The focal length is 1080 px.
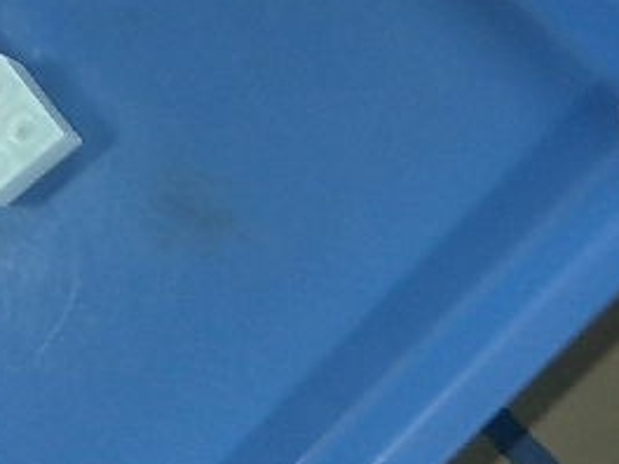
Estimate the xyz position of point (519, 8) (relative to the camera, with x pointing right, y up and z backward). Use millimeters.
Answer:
(60, 65, -315)

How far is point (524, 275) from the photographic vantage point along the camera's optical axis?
0.302 m

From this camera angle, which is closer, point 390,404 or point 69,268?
point 390,404

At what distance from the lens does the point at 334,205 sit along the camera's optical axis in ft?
1.054

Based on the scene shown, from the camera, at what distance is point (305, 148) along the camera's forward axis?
1.058ft

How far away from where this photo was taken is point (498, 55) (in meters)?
0.318

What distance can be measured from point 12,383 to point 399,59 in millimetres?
153

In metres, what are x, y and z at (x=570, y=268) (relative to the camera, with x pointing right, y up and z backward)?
(0.068, -0.009, -0.286)

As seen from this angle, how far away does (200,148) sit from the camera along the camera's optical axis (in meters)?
0.325

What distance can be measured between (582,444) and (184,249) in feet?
0.420

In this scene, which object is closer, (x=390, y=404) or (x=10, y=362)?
(x=390, y=404)

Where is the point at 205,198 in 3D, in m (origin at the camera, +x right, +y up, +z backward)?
(-0.031, 0.010, -0.325)

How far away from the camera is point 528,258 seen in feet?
1.005

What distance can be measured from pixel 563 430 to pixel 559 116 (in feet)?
0.295

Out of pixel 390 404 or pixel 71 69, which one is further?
pixel 71 69

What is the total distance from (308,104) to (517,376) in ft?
0.327

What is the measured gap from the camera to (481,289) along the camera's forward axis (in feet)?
1.023

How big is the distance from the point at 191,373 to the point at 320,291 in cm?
4.6

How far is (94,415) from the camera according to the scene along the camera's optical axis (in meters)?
0.326

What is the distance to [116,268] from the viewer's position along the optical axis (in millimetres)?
327

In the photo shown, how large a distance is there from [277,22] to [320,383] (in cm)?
10.8
